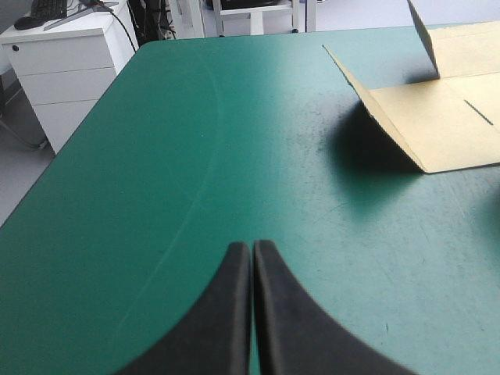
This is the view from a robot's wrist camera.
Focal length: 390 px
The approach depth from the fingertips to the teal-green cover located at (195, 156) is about 325 mm.
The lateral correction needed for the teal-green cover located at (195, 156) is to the left.
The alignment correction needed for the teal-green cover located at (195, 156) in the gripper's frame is 58 mm left and 75 mm down.
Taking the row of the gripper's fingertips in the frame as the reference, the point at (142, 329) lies below it.
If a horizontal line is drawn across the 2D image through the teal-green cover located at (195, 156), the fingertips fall below it.
